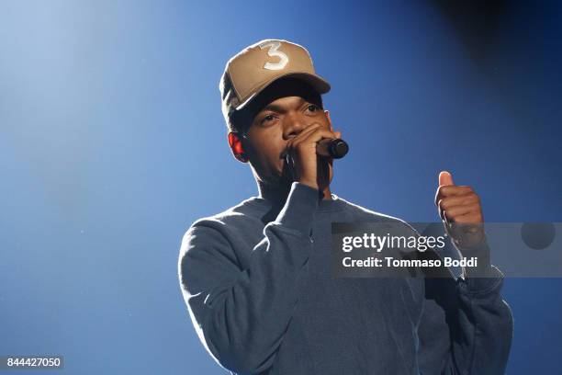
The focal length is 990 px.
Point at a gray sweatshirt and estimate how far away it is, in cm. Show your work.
Position in the image: (321, 312)
Edge pixels: (181, 262), (509, 345)
Apparent size = √((509 − 181)² + (345 − 262)²) = 338 px
Actual size ≈ 59.6 cm
Depth = focal length × actual size ÷ apparent size = 990 × 59.6 ÷ 338 = 174.6 cm
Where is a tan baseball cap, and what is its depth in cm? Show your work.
Position in the image: (264, 73)
Edge pixels: (219, 88), (309, 56)
Apparent size = √((309 − 219)² + (88 − 56)²) = 96 px
Actual size ≈ 18.4 cm
Depth = focal length × actual size ÷ apparent size = 990 × 18.4 ÷ 96 = 189.8 cm
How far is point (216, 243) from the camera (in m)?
1.78
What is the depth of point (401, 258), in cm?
189.3
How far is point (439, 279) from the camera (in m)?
1.89
